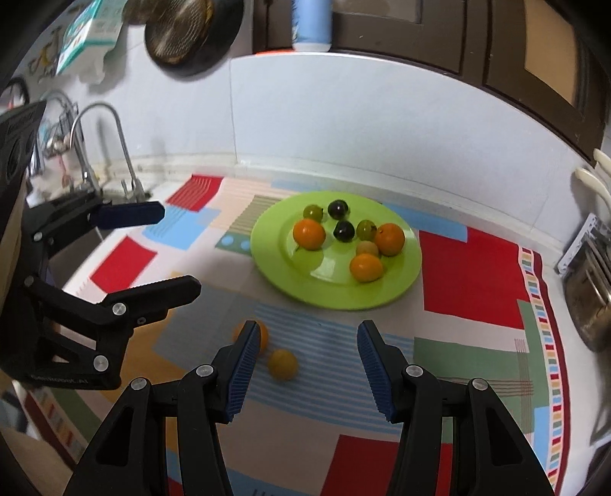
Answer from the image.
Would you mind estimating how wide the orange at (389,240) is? 37 mm
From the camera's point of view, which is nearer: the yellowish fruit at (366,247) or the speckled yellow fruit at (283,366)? the speckled yellow fruit
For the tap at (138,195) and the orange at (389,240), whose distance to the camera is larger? the tap
